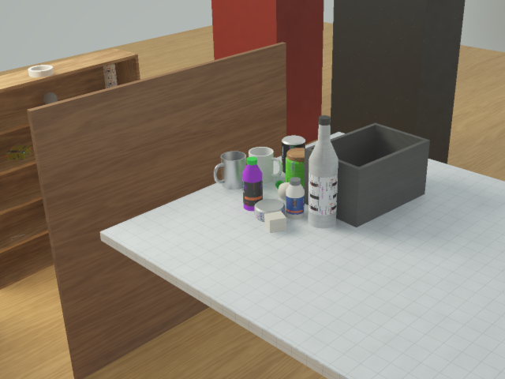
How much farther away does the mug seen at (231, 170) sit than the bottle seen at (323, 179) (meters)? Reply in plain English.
Compared with the bottle seen at (323, 179), the mug seen at (231, 170) is farther from the lens by 0.27 metres.

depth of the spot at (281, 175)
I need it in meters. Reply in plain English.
In camera coordinates, the spot at (281, 175) has a depth of 2.12 metres.

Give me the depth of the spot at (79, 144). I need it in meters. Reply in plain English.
The z-distance from the camera to the spot at (79, 144) is 2.01 metres.

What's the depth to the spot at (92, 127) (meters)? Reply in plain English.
Seen from the camera, the spot at (92, 127) lies at a depth of 2.03 metres.

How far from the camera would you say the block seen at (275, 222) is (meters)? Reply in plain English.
From the viewpoint of this photo, the block seen at (275, 222) is 1.78 metres away.

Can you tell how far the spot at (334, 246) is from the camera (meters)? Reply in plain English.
In camera coordinates, the spot at (334, 246) has a depth of 1.72 metres.

